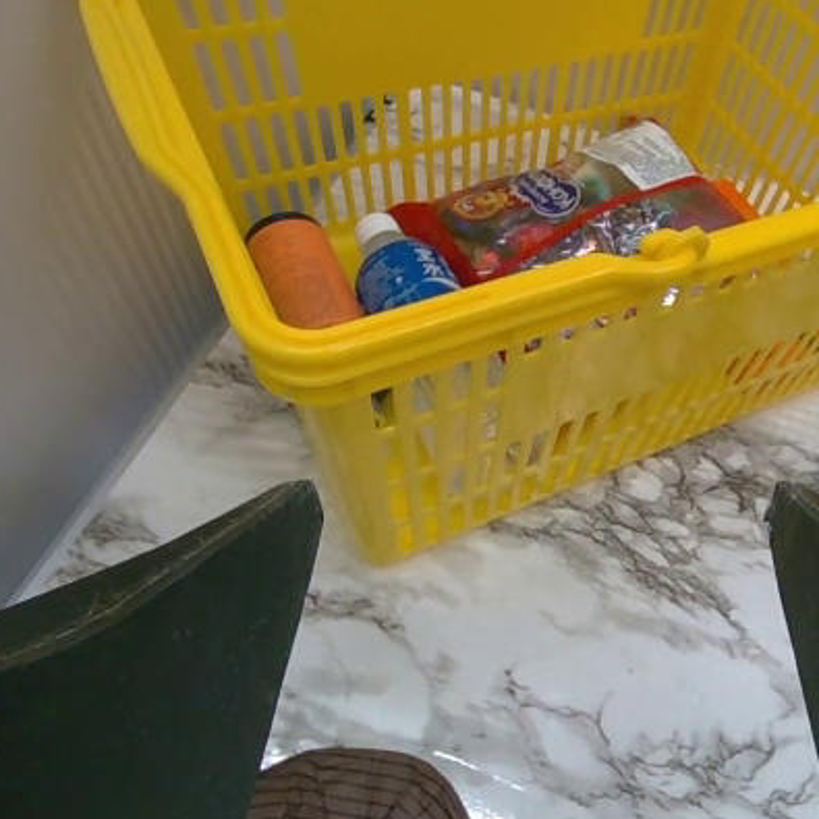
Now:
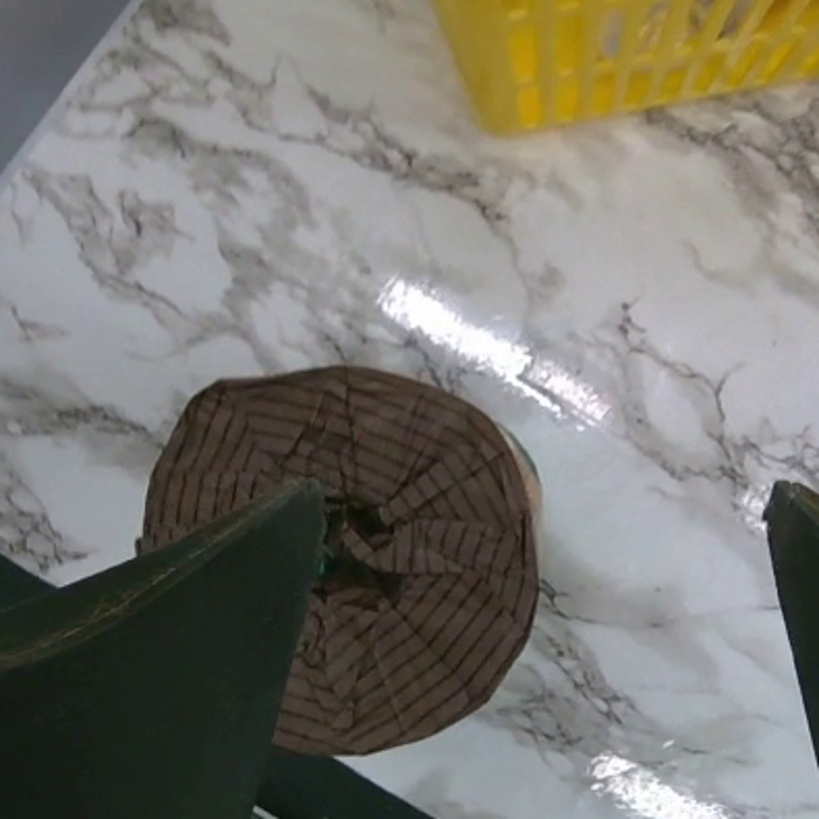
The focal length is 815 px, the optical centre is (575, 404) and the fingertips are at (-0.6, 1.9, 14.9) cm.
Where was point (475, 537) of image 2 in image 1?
out of view
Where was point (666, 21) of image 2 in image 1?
[491, 463]
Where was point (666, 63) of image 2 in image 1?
[497, 488]
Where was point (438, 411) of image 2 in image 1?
[388, 767]
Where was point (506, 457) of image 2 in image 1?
[448, 789]
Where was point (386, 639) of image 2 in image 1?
out of view
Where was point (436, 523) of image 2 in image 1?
out of view
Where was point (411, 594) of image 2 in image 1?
out of view
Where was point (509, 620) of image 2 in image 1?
out of view
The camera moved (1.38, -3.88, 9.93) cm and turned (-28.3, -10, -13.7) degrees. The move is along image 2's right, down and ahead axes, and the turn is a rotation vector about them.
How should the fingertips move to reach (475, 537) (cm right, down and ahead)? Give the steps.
In image 1: out of view, so can't triangulate
Depth by eye ≈ 22.2 cm
Right of the camera = (x - centre x) * depth / focal length = (475 - 575) * 22.2 / 815 = -2.7 cm
Down from the camera = (y - centre y) * depth / focal length = (537 - 404) * 22.2 / 815 = 3.6 cm
Offset = (right, down, depth) - fingertips = (-2.7, 3.6, 22.2) - (-0.6, 1.9, 14.9) = (-2.1, 1.7, 7.3) cm
Is that point where the fingertips would close? no
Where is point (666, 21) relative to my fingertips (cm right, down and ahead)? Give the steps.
In image 1: (491, 463)
Lens distortion: small, but there's too little parallax to triangulate reliably
Depth by eye ≈ 26.4 cm
Right of the camera = (x - centre x) * depth / focal length = (666 - 575) * 26.4 / 815 = 2.9 cm
Down from the camera = (y - centre y) * depth / focal length = (21 - 404) * 26.4 / 815 = -12.4 cm
Offset = (right, down, depth) - fingertips = (2.9, -12.4, 26.4) - (-0.6, 1.9, 14.9) = (3.5, -14.3, 11.5) cm
Is that point where the fingertips would close? no
